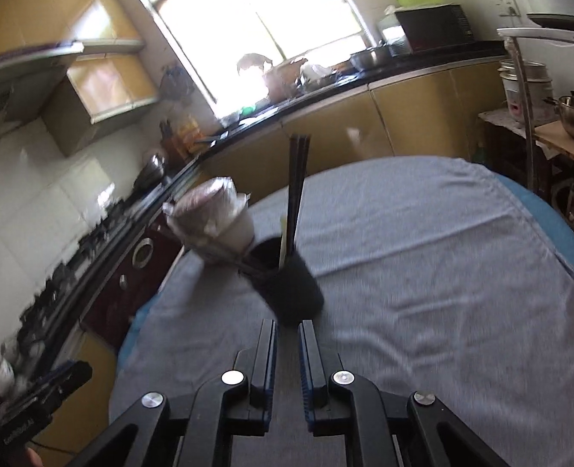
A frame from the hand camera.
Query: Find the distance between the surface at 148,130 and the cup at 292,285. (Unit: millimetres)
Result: 1872
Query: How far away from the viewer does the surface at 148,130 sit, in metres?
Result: 1.638
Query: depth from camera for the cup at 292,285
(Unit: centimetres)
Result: 31.0
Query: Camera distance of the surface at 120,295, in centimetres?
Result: 57.7
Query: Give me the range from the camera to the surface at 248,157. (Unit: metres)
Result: 1.208
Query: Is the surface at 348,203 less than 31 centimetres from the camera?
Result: No.
